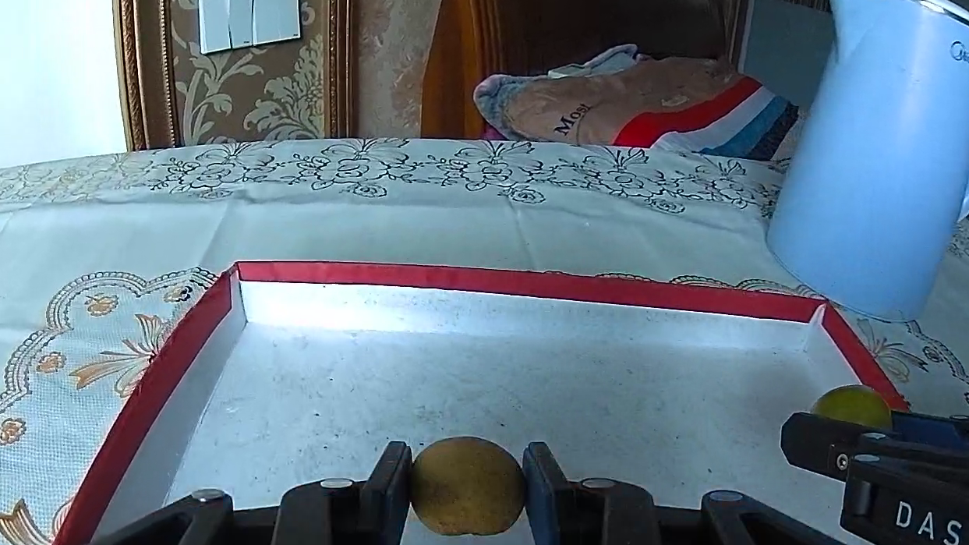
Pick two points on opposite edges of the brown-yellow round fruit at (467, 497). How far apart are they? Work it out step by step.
Real size ≈ 2.4 cm
Endpoints: (467, 437), (467, 535)
Apparent size = 535 - 437 = 98 px
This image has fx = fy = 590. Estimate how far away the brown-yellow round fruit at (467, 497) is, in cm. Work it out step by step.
Distance from the camera = focal length * real size / apparent size = 590 * 2.4 / 98 = 14.4 cm
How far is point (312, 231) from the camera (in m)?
0.369
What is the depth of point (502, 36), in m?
1.094
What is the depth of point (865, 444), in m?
0.141
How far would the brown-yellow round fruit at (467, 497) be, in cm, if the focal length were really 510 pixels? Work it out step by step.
Distance from the camera = focal length * real size / apparent size = 510 * 2.4 / 98 = 12.5 cm
